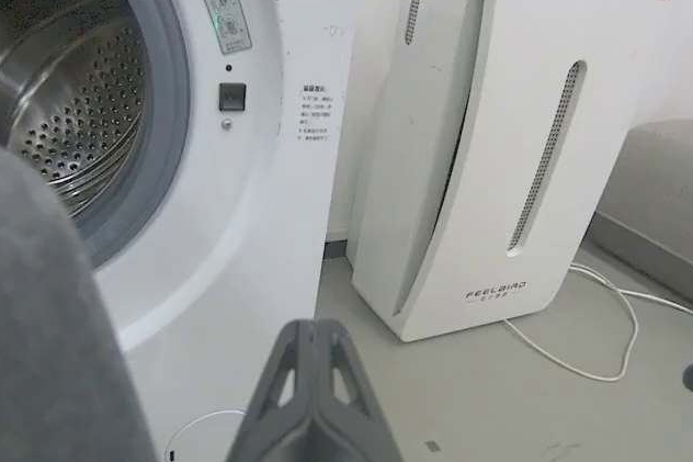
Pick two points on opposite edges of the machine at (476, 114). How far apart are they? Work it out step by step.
Physical size ≈ 40.4 cm
Edge pixels: (382, 93), (620, 147)
Apparent size = sqrt((620 - 382)^2 + (147 - 93)^2) = 244 px
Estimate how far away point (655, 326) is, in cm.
113.0
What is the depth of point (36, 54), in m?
0.664
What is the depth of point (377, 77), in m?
1.015
